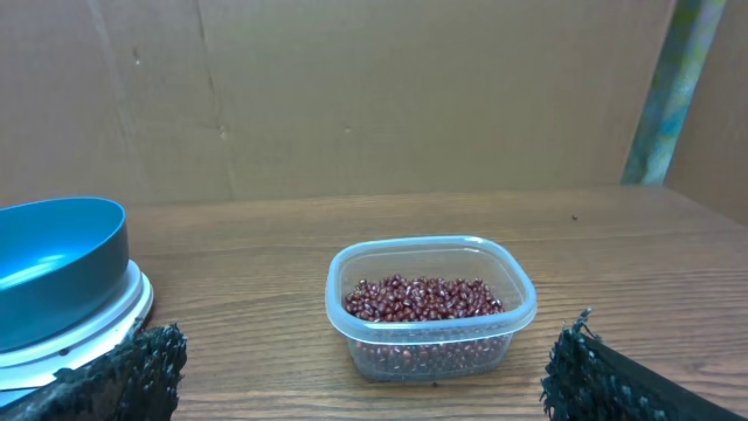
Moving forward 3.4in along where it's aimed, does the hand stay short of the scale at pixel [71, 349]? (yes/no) Yes.
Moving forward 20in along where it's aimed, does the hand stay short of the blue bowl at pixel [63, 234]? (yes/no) No.
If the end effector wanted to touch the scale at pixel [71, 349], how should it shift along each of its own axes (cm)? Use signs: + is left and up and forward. [+24.4, -15.9, +15.7]
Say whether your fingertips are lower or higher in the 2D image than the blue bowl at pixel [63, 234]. Lower.
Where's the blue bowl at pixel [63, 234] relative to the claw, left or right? left
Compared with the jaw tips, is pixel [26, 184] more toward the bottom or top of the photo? Top.
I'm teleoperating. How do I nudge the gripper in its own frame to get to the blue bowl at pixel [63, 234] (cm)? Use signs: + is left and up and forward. [+31.6, -11.2, +26.4]
